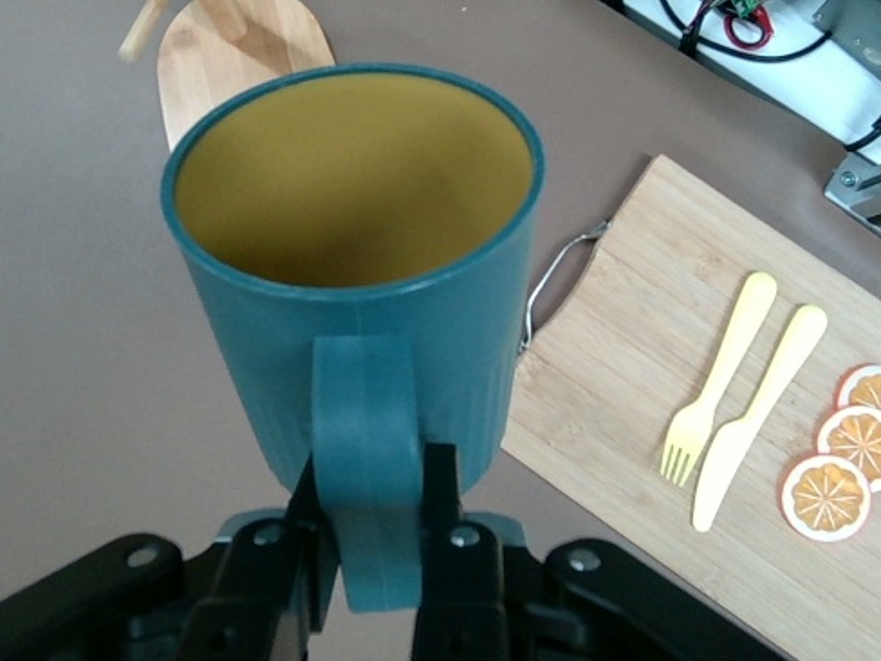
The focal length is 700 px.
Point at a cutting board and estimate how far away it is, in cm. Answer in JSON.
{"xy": [623, 356], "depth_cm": 48.5}
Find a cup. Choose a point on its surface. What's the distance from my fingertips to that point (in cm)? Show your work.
Where the fingertips would meet: at (382, 510), depth ≈ 16.4 cm
Cup: at (351, 203), depth ≈ 19.2 cm
Ahead = object depth − fingertip depth = 19.2 − 16.4 = 2.8 cm
Right of the fingertips ≈ -1.0 cm
Down from the fingertips ≈ -7.4 cm
Total distance = √(ahead² + right² + down²) = √(2.8² + (-1.0)² + (-7.4)²) = 8.0 cm
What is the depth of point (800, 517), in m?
0.465
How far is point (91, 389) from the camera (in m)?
0.494
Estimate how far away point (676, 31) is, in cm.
55.2
